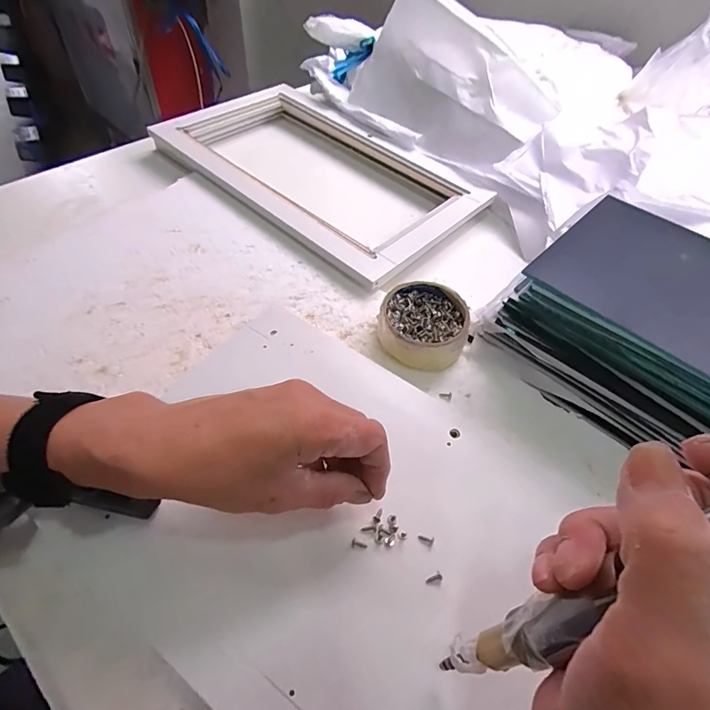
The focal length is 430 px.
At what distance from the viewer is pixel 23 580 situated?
279 millimetres

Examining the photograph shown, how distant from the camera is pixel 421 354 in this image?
39.3cm

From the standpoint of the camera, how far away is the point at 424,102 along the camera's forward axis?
25.18 inches

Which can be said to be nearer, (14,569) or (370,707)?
(370,707)

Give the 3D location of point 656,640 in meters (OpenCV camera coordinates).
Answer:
(0.082, 0.078, 0.117)

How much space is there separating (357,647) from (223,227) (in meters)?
0.448

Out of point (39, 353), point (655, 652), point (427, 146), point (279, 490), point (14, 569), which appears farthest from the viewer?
point (427, 146)

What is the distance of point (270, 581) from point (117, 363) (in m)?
0.242

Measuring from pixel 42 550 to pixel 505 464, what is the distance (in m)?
0.339

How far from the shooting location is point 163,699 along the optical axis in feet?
0.818

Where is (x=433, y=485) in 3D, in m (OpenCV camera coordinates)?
(0.060, 0.099, 0.325)

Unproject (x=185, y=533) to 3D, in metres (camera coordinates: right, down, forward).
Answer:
(-0.115, 0.121, 0.291)

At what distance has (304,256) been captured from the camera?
0.501 m

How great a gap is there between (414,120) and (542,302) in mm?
411

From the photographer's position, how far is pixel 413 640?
0.870 ft

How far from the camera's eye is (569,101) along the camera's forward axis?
0.628m

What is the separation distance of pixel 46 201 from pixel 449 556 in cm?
64.4

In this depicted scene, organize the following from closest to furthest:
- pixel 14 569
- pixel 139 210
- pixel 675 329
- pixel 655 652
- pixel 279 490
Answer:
pixel 655 652 → pixel 279 490 → pixel 14 569 → pixel 675 329 → pixel 139 210

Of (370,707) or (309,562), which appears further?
(309,562)

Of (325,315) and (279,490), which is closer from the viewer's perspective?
(279,490)

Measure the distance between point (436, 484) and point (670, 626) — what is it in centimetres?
21.2

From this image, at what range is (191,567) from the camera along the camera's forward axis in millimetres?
283

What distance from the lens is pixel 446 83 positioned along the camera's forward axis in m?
0.625
